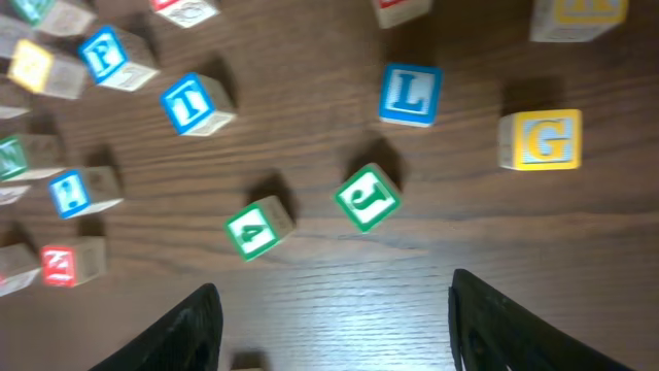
In three-dimensional space, how far apart are the point at 73,322 and the point at 655,226 (millimeters)?
439mm

Please report the distance between the lens and the point at 655,226. Answer in millimeters.
189mm

What's the depth to the point at 653,229 (millimeters)?
189mm

Which is closer to where the photo was taken from, the point at 37,69 or the point at 381,111?
the point at 381,111

